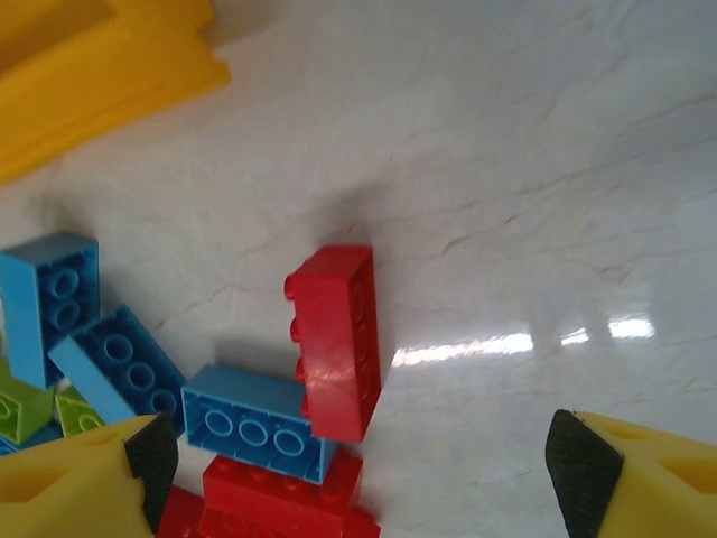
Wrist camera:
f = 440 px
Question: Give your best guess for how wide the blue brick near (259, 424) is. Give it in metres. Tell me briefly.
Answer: Close to 0.036 metres.

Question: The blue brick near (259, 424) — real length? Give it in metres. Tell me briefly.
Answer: Maybe 0.066 metres.

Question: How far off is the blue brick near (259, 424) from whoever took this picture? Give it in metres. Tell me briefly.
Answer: Depth: 0.178 metres.

